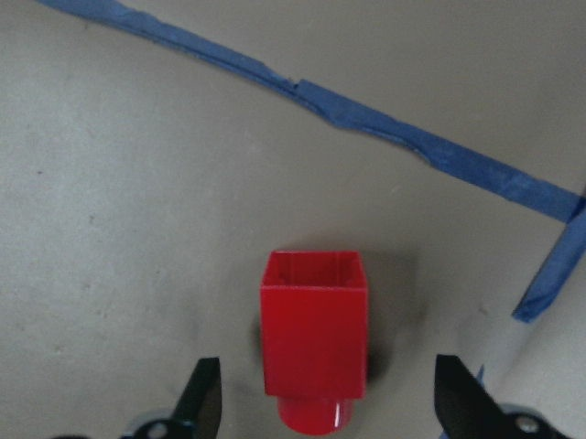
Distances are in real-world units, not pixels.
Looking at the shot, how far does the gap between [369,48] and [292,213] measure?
0.059m

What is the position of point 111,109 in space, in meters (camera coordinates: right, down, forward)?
(-0.061, -0.037, 0.142)

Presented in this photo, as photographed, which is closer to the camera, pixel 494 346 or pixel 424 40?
pixel 424 40

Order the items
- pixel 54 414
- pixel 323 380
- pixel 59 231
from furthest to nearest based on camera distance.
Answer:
pixel 54 414
pixel 59 231
pixel 323 380

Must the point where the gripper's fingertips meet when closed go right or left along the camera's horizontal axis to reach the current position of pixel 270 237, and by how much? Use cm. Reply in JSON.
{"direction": "left", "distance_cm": 2.0}

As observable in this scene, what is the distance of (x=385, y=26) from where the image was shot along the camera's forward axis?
0.130 metres

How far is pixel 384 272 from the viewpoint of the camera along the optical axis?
0.151 metres

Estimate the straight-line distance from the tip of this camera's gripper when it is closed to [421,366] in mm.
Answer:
36

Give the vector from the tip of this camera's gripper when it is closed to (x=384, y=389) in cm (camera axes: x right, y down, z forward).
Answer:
(2.3, 0.8, 0.4)

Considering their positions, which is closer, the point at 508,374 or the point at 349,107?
the point at 349,107

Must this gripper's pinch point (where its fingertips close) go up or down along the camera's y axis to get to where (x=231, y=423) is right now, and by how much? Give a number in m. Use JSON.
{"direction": "down", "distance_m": 0.025}

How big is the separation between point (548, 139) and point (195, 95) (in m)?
0.115

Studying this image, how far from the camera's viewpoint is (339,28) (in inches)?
5.17

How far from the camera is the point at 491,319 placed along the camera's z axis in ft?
0.504

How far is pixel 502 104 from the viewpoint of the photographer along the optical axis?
5.28 inches

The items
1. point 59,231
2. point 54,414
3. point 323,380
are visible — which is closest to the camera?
point 323,380

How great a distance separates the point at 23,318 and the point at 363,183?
14.1 centimetres

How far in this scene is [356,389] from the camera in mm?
128

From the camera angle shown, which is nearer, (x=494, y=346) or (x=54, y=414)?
(x=494, y=346)

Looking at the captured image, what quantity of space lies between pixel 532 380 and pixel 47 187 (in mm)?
191

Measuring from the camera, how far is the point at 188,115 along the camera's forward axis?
0.463 feet

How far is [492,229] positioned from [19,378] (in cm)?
19.2

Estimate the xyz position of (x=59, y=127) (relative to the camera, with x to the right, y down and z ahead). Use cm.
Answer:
(-8.0, -3.1, 14.5)

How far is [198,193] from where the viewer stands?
148 millimetres

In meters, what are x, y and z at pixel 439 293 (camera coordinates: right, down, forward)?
(0.052, 0.026, 0.152)

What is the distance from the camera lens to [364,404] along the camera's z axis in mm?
166

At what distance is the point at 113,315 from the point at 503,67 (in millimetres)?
161
